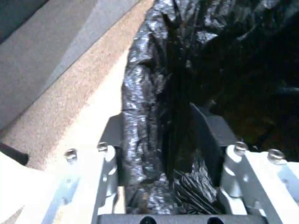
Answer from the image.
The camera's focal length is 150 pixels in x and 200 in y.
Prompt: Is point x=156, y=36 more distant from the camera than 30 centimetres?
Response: No

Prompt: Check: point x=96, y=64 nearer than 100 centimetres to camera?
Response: Yes

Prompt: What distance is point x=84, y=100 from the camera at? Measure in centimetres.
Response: 51.2 centimetres

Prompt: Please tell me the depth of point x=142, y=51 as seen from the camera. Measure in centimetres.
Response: 12.2 centimetres

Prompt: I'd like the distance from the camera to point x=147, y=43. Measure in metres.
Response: 0.125 metres

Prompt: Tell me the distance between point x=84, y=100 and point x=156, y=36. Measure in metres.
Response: 0.446 metres

